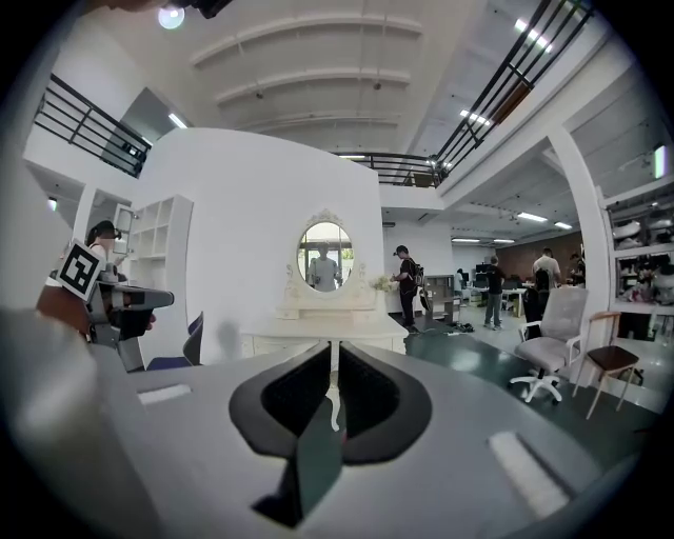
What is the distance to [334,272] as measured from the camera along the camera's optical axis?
1.283 meters

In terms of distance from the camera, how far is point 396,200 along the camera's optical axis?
280.1 centimetres

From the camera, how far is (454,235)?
3.983 m

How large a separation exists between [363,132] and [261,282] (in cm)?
527.0

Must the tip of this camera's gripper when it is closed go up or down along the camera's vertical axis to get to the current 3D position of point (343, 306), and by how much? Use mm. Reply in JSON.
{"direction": "down", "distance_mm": 284}

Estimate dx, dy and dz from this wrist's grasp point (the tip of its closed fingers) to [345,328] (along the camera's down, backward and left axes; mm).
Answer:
(328, -789, -77)

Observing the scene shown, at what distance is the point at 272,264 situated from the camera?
4.158ft

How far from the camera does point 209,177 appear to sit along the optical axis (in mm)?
1355

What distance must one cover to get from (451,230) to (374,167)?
2.970 m

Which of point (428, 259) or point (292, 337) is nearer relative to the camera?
point (292, 337)

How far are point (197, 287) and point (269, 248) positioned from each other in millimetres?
915

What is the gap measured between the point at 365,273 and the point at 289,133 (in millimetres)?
5224

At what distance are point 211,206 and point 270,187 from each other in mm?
685

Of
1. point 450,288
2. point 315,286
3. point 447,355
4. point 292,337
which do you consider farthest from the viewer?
point 450,288

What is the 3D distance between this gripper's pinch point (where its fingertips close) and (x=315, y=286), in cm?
118.2

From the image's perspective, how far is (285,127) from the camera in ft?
12.388

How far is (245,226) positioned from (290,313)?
0.857 meters

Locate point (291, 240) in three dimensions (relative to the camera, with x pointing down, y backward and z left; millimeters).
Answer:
(-195, -1274, 352)

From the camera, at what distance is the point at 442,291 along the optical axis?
3.730m

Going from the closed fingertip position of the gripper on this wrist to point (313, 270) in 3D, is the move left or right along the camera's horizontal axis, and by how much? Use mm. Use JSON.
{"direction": "left", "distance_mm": 163}

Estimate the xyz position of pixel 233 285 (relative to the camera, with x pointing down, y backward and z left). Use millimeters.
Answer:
(194, -1283, 902)

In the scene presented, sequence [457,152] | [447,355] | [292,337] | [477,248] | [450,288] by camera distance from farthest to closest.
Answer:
[477,248] → [450,288] → [457,152] → [447,355] → [292,337]

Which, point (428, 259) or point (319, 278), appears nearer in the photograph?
point (319, 278)

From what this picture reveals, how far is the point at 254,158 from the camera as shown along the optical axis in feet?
4.418

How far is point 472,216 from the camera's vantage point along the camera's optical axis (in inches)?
115.75

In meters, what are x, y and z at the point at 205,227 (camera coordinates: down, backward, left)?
(-0.368, -1.335, 1.295)

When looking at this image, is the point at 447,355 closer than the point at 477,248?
Yes
